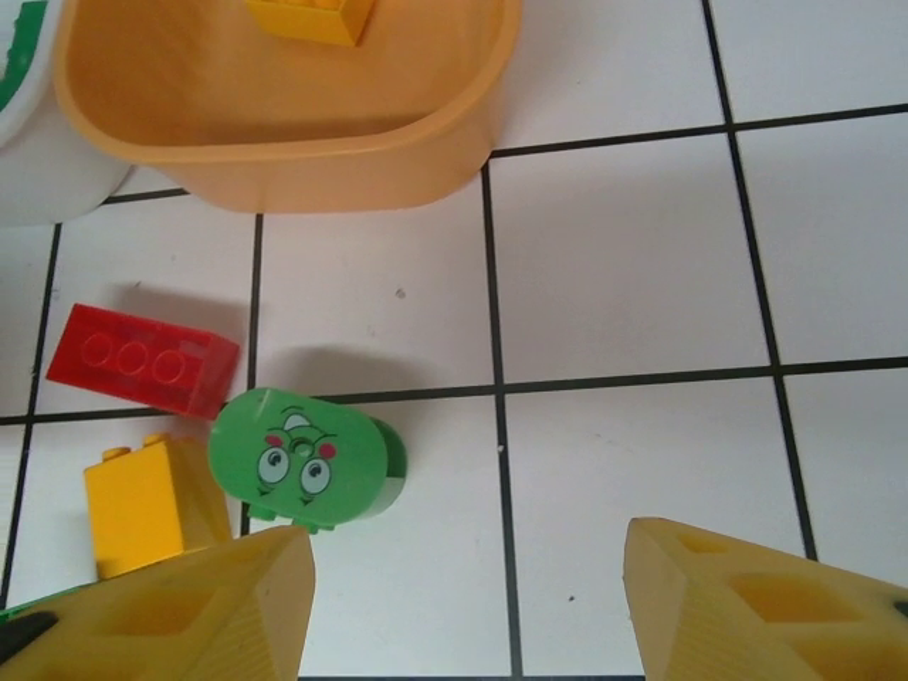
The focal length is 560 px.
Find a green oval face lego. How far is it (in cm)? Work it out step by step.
Location: (307, 460)
Endpoints: (210, 439), (385, 483)
Span in pixels = √((385 - 210)² + (483 - 439)²) = 180 px
Physical span ≈ 6.3 cm
Distance from the camera = focal length · physical span / span in pixels = 560 · 6.3 / 180 = 19.6 cm
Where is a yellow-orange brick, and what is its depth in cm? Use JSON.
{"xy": [156, 500], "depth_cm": 18.6}
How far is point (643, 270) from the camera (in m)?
0.21
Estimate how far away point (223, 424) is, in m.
0.19
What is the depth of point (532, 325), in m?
0.22
